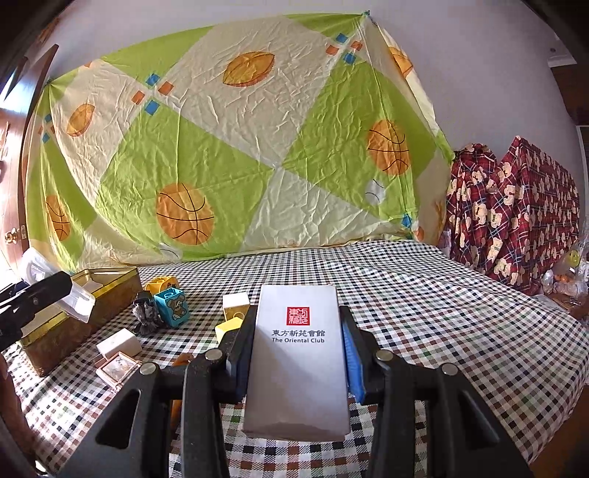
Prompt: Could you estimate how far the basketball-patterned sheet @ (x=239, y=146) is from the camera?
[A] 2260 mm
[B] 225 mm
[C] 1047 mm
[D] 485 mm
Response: [D] 485 mm

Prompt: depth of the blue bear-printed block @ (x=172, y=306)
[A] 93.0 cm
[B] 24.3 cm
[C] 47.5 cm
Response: [B] 24.3 cm

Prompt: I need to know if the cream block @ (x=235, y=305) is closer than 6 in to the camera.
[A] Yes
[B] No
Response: [B] No

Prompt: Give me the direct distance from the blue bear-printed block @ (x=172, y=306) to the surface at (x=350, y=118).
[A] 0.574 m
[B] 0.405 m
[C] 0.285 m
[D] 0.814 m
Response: [A] 0.574 m

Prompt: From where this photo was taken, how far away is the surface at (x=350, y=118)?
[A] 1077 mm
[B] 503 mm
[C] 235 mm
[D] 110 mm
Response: [B] 503 mm

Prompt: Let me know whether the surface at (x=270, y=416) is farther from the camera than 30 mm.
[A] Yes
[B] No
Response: [A] Yes

